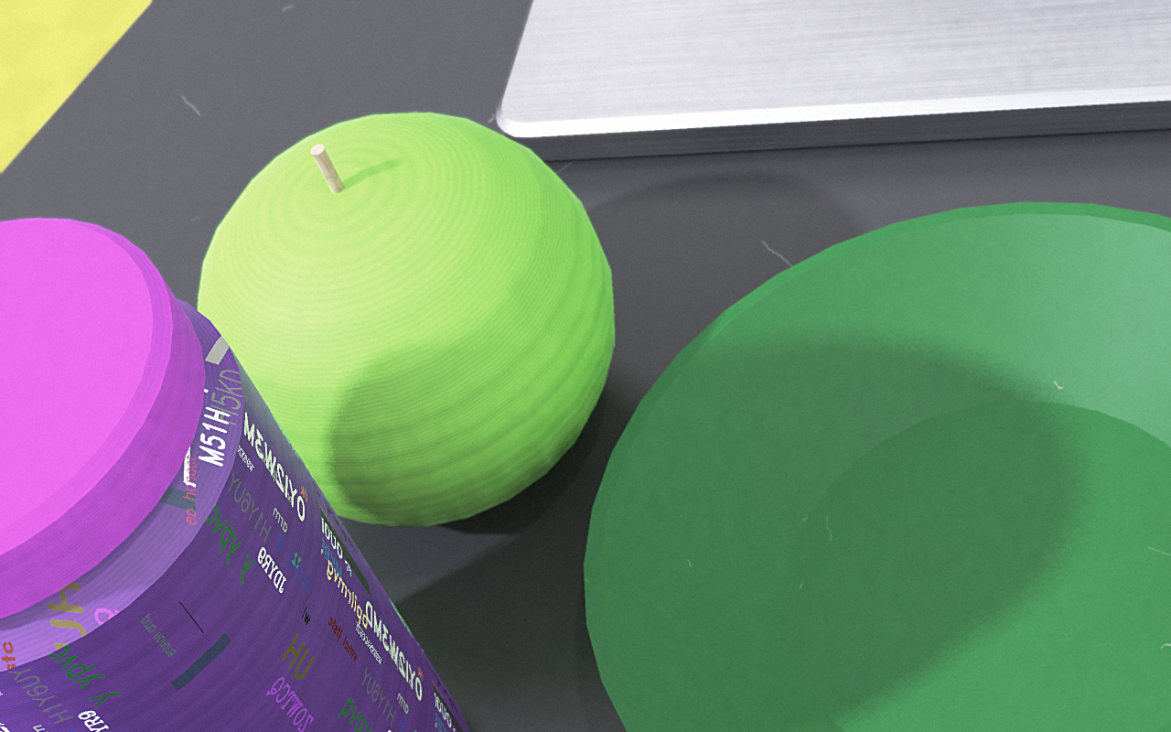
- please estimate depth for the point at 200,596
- 301 mm
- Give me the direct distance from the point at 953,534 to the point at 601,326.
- 75 mm
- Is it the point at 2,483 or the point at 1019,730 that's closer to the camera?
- The point at 2,483
